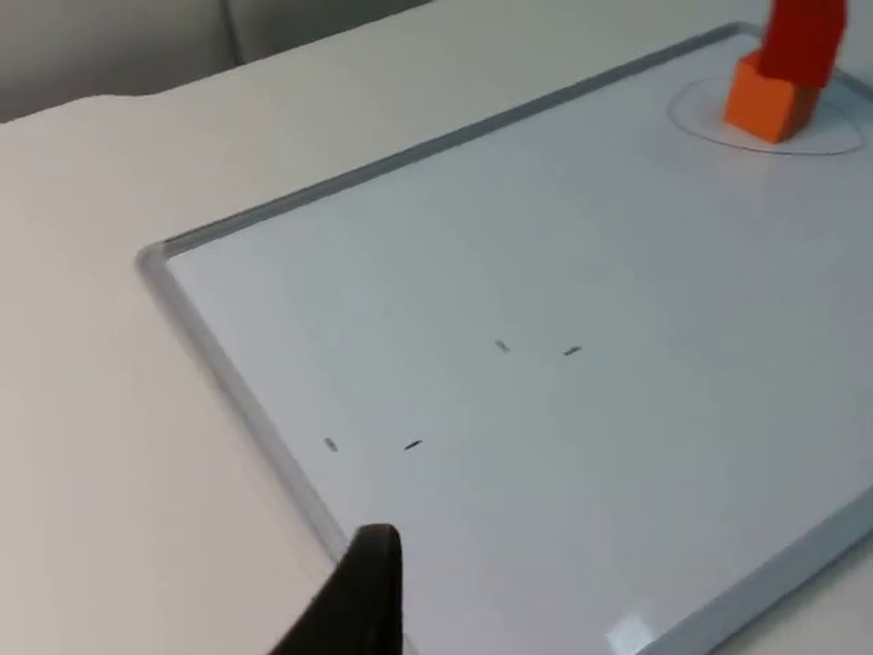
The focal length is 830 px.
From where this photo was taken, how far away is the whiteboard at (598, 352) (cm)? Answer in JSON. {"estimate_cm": 50.9}
